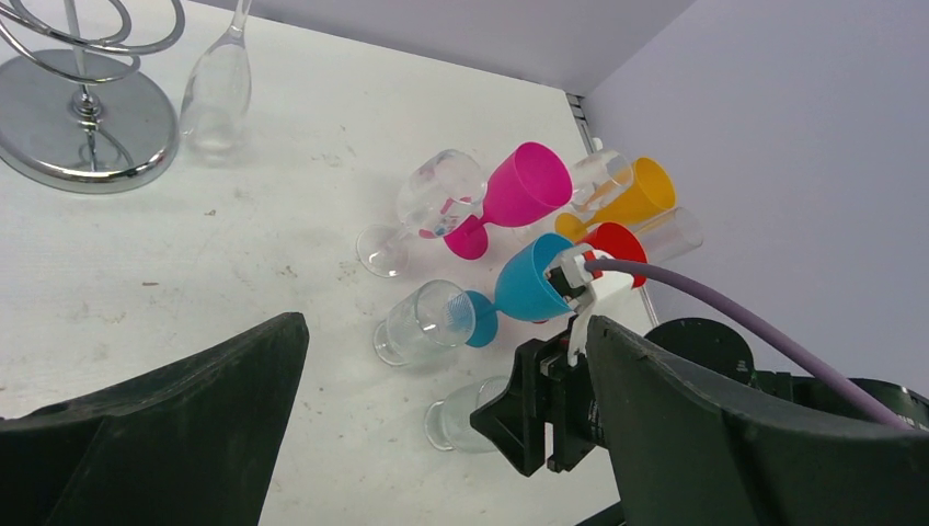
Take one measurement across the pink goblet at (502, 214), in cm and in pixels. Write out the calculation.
True size: about 18.1 cm
Endpoints: (461, 255), (559, 158)
Size in the image = sqrt((559 - 461)^2 + (255 - 158)^2) = 138 px
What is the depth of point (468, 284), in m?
0.627
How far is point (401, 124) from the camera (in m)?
0.669
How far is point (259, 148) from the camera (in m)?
0.537
